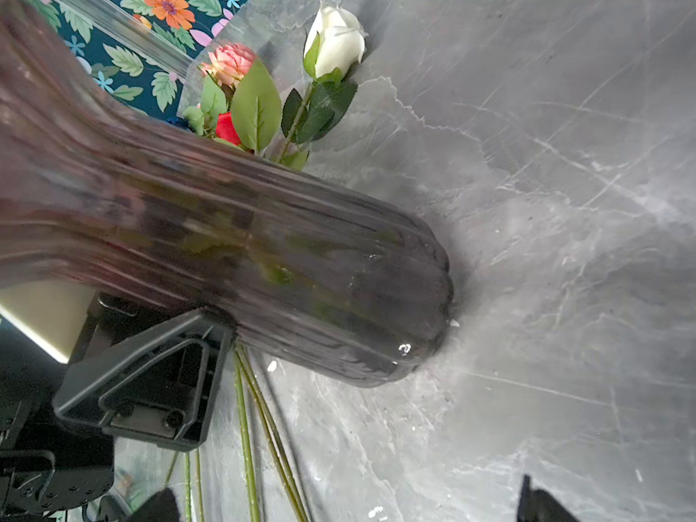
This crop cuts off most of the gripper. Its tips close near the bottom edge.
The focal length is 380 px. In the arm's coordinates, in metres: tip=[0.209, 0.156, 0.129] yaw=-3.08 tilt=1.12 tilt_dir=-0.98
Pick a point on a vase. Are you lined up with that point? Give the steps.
Vase: pixel (167, 232)
Spot straight below the gripper: (537, 492)
Gap right in the image ≈ -0.053 m
Gap up in the image ≈ 0.083 m
Image right, in the arm's axes = (cos(yaw), sin(yaw)) = (cos(-3.08), sin(-3.08)) = (-0.998, -0.062)
Image up, in the arm's axes = (-sin(yaw), cos(yaw)) = (0.062, -0.998)
Move = gap right · image right + gap up · image up = -0.053 · (-0.998, -0.062) + 0.083 · (0.062, -0.998) = (0.058, -0.080) m
Target = tip + move = (0.209, 0.156) + (0.058, -0.080) = (0.267, 0.076) m
Length of the move = √(0.058² + (-0.080)²) = 0.099 m
Lined up (within 0.02 m)? 0.099 ≥ 0.02, so no
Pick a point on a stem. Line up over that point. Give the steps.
Stem: pixel (243, 417)
Spot straight below the gripper: (537, 492)
Gap right in the image ≈ -0.229 m
Gap up in the image ≈ 0.049 m
Image right, in the arm's axes = (cos(yaw), sin(yaw)) = (cos(-3.08), sin(-3.08)) = (-0.998, -0.062)
Image up, in the arm's axes = (-sin(yaw), cos(yaw)) = (0.062, -0.998)
Move = gap right · image right + gap up · image up = -0.229 · (-0.998, -0.062) + 0.049 · (0.062, -0.998) = (0.232, -0.035) m
Target = tip + move = (0.209, 0.156) + (0.232, -0.035) = (0.441, 0.121) m
Length of the move = √(0.232² + (-0.035)²) = 0.235 m
Already lined up (within 0.02 m)? 0.235 ≥ 0.02, so no
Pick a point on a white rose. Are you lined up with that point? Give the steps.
White rose: pixel (338, 27)
Spot straight below the gripper: (537, 492)
Gap right in the image ≈ -0.072 m
Gap up in the image ≈ 0.319 m
Image right, in the arm's axes = (cos(yaw), sin(yaw)) = (cos(-3.08), sin(-3.08)) = (-0.998, -0.062)
Image up, in the arm's axes = (-sin(yaw), cos(yaw)) = (0.062, -0.998)
Move = gap right · image right + gap up · image up = -0.072 · (-0.998, -0.062) + 0.319 · (0.062, -0.998) = (0.092, -0.314) m
Target = tip + move = (0.209, 0.156) + (0.092, -0.314) = (0.301, -0.158) m
Length of the move = √(0.092² + (-0.314)²) = 0.327 m
Lined up (within 0.02 m)? 0.327 ≥ 0.02, so no
